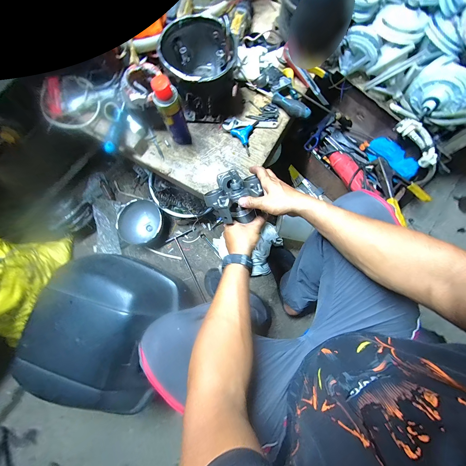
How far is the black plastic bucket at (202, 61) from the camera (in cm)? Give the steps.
Edges: (195, 14), (195, 121)
True span across the line of sight ≈ 27.3 cm
Apparent span = 121 − 14 = 107 px
Focal length ≈ 210 px
Depth = focal length × true span / apparent span = 210 × 27.3 / 107 = 53.6 cm
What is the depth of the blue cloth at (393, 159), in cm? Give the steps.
Edges: (369, 144), (418, 169)
True span across the line of sight ≈ 19.3 cm
Apparent span = √((418 − 369)² + (169 − 144)²) = 55 px
Depth = focal length × true span / apparent span = 210 × 19.3 / 55 = 73.7 cm
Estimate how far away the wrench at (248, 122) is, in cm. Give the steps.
Edges: (221, 124), (278, 121)
True span across the line of sight ≈ 15.3 cm
Apparent span = √((278 − 221)² + (124 − 121)²) = 57 px
Depth = focal length × true span / apparent span = 210 × 15.3 / 57 = 56.4 cm
